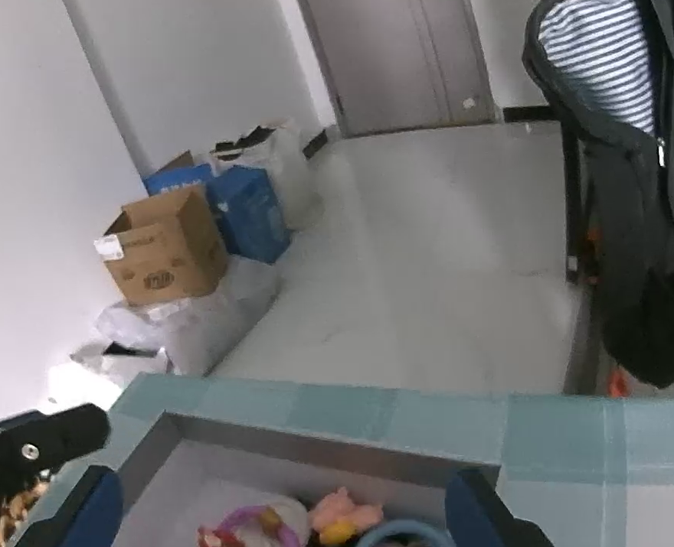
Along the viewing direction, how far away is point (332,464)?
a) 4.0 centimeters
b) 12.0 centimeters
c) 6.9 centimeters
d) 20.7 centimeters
d
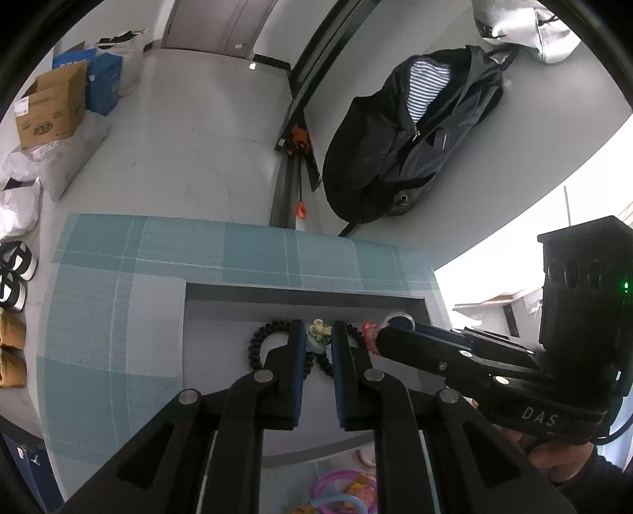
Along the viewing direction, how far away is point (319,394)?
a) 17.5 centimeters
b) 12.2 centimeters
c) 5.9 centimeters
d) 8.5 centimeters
a
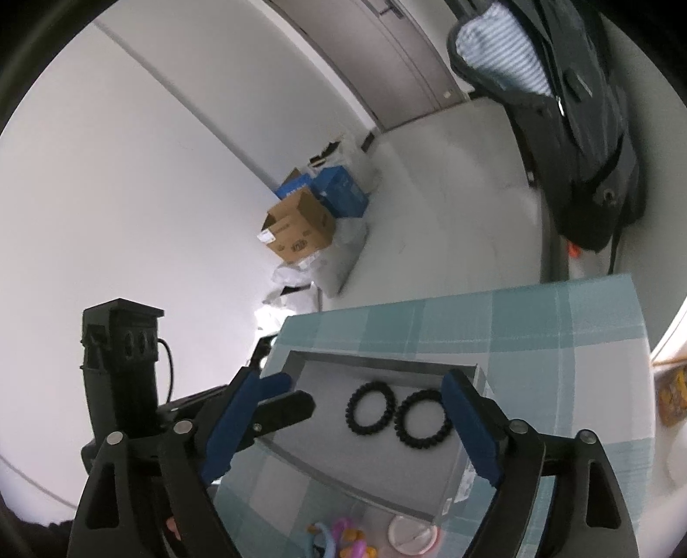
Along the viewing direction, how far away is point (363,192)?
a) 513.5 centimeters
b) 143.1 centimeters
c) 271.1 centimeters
b
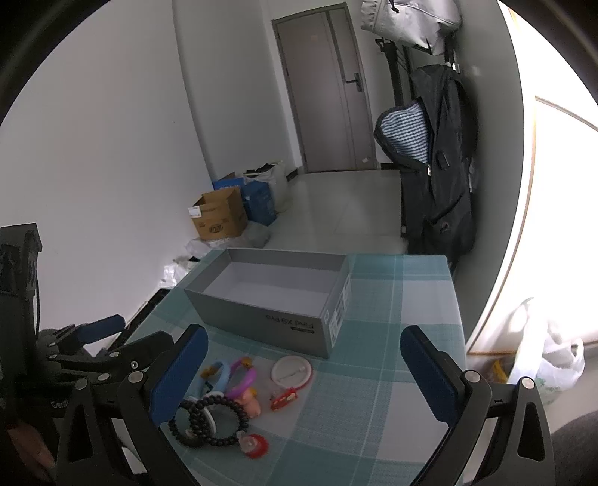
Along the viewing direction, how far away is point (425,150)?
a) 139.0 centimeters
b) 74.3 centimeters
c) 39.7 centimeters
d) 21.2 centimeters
c
